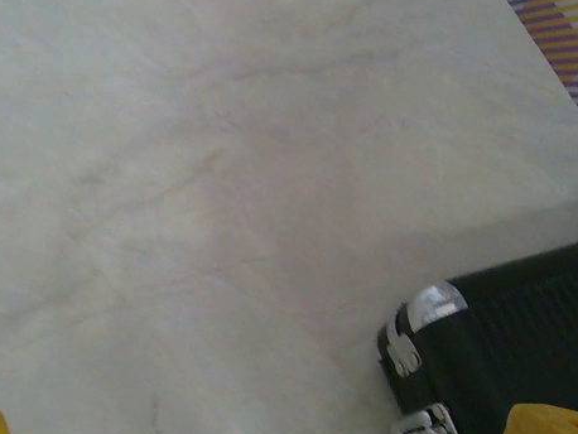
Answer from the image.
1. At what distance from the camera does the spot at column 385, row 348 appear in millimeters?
208
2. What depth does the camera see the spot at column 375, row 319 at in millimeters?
239
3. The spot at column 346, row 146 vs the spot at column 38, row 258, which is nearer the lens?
spot at column 38, row 258
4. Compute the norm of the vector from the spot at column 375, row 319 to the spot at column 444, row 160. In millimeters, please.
115
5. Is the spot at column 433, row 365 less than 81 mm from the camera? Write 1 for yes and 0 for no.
0
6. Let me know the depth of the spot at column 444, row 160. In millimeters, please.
302
